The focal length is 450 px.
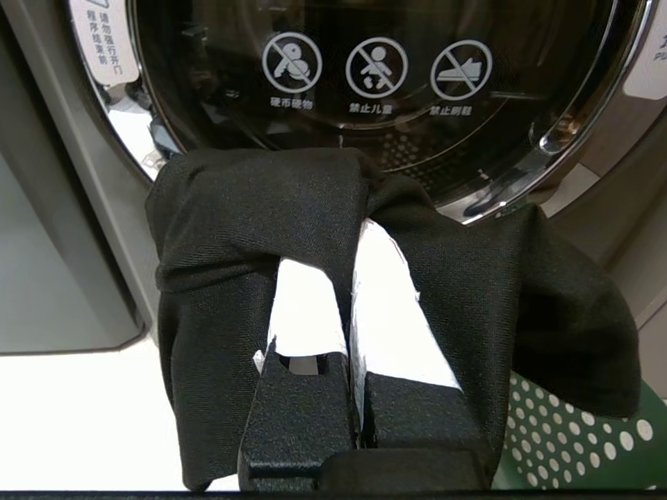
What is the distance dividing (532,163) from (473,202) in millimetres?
68

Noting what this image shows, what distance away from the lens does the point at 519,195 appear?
1.578 feet

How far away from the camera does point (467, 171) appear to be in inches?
18.83

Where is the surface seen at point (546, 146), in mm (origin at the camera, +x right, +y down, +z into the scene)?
(206, -101, 458)

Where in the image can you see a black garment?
(228, 230)

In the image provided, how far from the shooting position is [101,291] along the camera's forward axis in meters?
0.696

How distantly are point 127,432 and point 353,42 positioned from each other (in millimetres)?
673

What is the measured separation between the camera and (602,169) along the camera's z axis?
0.472 meters

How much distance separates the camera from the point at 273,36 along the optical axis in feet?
1.258

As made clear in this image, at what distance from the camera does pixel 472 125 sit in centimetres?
44.3

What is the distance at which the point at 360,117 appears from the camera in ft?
1.426

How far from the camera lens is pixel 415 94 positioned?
42.0 cm

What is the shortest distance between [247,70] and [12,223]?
39.7 centimetres

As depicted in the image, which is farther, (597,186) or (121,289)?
(121,289)

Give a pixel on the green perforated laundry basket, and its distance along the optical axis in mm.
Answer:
[575, 430], 576 mm

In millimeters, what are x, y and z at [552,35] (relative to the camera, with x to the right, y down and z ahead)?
(181, -178, 391)

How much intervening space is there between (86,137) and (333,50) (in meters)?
0.268

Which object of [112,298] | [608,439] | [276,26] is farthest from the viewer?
[112,298]

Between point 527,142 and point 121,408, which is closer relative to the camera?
point 527,142
